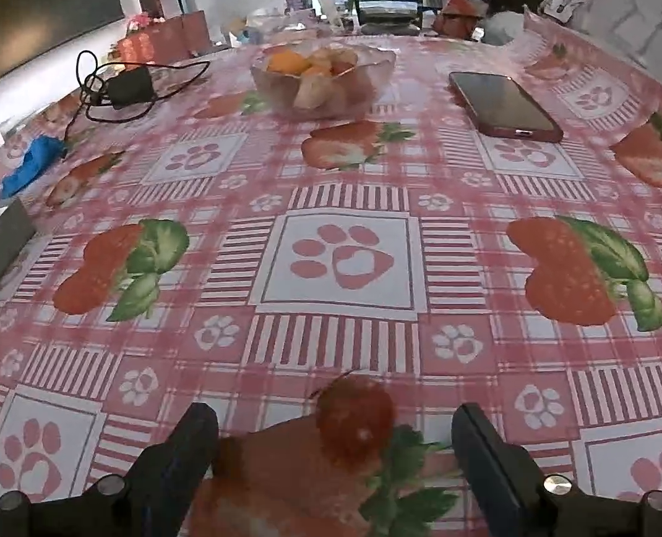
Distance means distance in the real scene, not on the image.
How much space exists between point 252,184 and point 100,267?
0.108 m

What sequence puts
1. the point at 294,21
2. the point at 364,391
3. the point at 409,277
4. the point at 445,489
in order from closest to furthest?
the point at 445,489 < the point at 364,391 < the point at 409,277 < the point at 294,21

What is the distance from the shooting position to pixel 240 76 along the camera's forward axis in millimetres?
458

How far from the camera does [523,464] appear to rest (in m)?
0.072

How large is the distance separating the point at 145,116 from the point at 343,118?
0.841ft

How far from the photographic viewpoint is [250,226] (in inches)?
8.05

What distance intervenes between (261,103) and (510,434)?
0.357 metres

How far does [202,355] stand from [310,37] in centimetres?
94.6

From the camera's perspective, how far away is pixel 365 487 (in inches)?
4.08

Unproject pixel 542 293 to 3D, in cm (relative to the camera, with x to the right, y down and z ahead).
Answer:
(9.5, 0.9, 15.3)

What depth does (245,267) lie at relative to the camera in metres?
0.181

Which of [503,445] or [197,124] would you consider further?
[197,124]

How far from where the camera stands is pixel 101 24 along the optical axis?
6.490 ft

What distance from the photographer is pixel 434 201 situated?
0.683 ft

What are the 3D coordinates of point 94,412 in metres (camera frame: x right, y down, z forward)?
(-0.099, 0.057, 0.129)

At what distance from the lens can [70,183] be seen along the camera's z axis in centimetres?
29.8

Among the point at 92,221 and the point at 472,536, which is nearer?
the point at 472,536

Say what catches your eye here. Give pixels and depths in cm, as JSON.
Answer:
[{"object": "stem", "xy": [315, 393], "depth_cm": 12.9}, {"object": "dark phone", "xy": [505, 107], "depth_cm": 29.2}, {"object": "strawberry-print tablecloth", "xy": [343, 261], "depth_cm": 17.7}, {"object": "blue cloth", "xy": [31, 166], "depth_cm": 33.8}]
